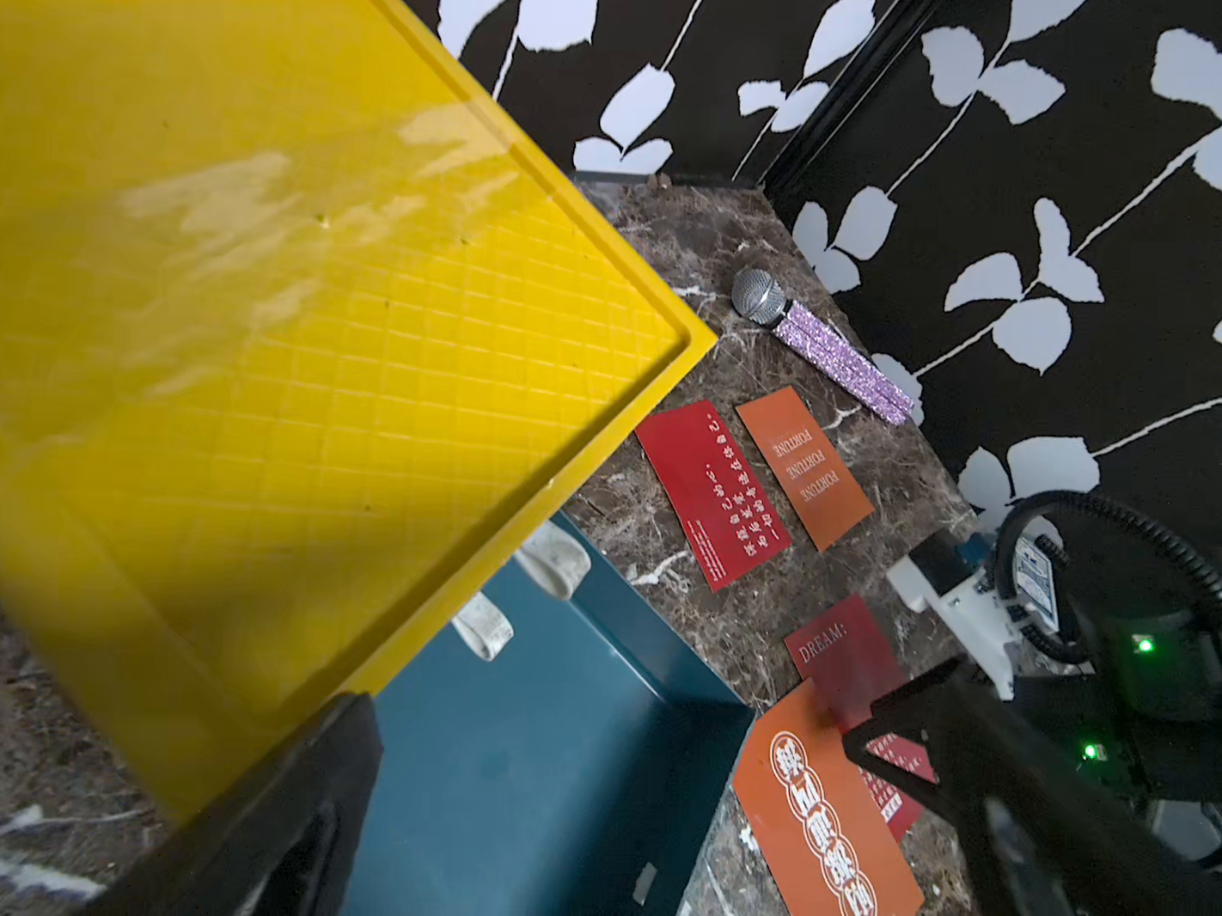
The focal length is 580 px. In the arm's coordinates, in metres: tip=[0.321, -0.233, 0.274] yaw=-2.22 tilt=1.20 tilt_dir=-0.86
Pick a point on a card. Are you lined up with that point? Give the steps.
Card: pixel (729, 520)
Going straight down, the gripper lands at: (554, 752)
Gap right in the picture ≈ 0.218 m
Gap up in the picture ≈ 0.198 m
Picture right, in the arm's axes = (cos(yaw), sin(yaw)) = (cos(-2.22), sin(-2.22)) = (-0.605, -0.797)
Picture up, in the arm's axes = (-sin(yaw), cos(yaw)) = (0.797, -0.605)
Move = gap right × picture right + gap up × picture up = 0.218 × (-0.605, -0.797) + 0.198 × (0.797, -0.605) = (0.026, -0.294) m
Goal = tip + move = (0.321, -0.233) + (0.026, -0.294) = (0.347, -0.527) m
Distance to move = √(0.026² + (-0.294)²) = 0.295 m
Lined up (within 0.02 m)? 0.295 ≥ 0.02, so no
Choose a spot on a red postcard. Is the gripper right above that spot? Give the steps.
Red postcard: pixel (844, 656)
Going straight down, the gripper lands at: (554, 752)
Gap right in the picture ≈ 0.322 m
Gap up in the picture ≈ 0.111 m
Picture right, in the arm's axes = (cos(yaw), sin(yaw)) = (cos(-2.22), sin(-2.22)) = (-0.605, -0.797)
Picture up, in the arm's axes = (-sin(yaw), cos(yaw)) = (0.797, -0.605)
Move = gap right × picture right + gap up × picture up = 0.322 × (-0.605, -0.797) + 0.111 × (0.797, -0.605) = (-0.106, -0.324) m
Goal = tip + move = (0.321, -0.233) + (-0.106, -0.324) = (0.215, -0.557) m
Distance to move = √((-0.106)² + (-0.324)²) = 0.341 m
Lined up (within 0.02 m)? 0.341 ≥ 0.02, so no
